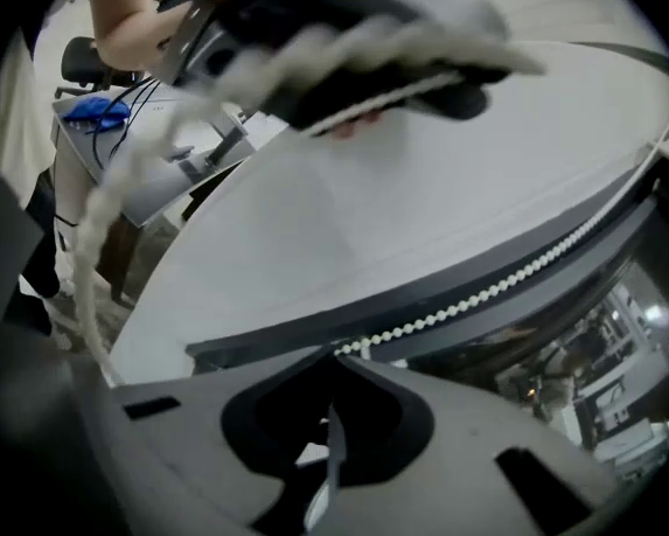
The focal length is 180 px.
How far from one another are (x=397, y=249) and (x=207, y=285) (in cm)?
28.5

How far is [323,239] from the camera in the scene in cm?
18.1

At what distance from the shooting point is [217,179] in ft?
2.84

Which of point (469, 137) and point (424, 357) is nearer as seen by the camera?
point (469, 137)

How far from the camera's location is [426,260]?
203 millimetres

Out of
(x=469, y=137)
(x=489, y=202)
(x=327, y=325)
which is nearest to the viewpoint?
(x=469, y=137)

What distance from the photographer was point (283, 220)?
0.535 feet

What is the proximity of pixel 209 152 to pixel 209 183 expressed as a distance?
1.572 feet

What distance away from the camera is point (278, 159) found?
12.1cm

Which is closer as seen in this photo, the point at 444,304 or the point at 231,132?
the point at 444,304

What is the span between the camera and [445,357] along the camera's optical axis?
0.19m

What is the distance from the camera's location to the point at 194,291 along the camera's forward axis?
0.850 ft

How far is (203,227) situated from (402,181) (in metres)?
0.21

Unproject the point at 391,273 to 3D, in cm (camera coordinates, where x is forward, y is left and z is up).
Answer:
(22.0, -7.4, -0.8)

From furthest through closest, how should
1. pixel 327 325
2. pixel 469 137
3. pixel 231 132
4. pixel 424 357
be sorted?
pixel 231 132, pixel 327 325, pixel 424 357, pixel 469 137

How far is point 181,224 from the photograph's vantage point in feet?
3.18

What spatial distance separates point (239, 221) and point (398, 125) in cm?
16.7

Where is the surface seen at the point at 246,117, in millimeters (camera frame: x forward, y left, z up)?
(1507, 1023, 1735)

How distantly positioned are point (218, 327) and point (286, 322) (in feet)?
0.64

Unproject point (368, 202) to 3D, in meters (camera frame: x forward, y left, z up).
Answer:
(0.150, -0.031, 0.059)

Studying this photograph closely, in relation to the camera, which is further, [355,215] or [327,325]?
[327,325]

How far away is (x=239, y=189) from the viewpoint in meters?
0.14

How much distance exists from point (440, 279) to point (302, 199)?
0.19 metres
